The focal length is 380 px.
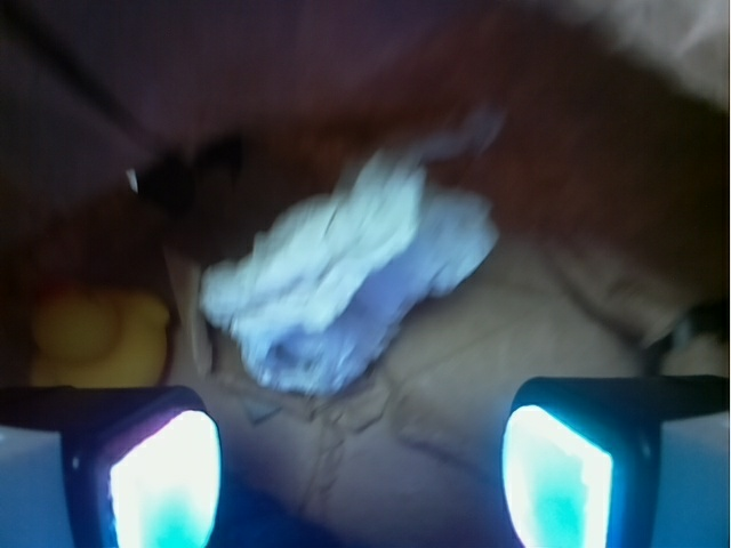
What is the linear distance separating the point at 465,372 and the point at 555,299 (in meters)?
0.039

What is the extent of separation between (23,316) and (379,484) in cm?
10.2

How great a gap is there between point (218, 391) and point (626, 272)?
11.8cm

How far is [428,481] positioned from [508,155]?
88 mm

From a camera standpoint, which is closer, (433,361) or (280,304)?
(280,304)

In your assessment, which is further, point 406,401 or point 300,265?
point 406,401

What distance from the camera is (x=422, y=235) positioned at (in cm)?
7.6

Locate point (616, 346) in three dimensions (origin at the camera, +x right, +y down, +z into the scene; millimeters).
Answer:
(81, 20, 109)

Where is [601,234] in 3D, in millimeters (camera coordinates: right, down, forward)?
(71, -13, 102)

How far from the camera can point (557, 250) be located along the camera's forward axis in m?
0.112

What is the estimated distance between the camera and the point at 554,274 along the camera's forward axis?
11.5 centimetres

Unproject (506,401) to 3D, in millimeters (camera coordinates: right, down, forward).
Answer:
(44, 34, 103)

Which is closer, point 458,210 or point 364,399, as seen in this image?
point 458,210

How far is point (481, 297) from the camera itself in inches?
4.55

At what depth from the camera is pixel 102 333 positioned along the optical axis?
0.089 m

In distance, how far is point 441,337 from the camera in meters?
0.110

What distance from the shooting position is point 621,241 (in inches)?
3.92

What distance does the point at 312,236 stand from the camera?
0.197ft

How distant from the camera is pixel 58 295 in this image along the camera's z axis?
0.086 metres

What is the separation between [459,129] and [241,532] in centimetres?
10.6

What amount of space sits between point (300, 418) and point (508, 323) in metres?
0.067
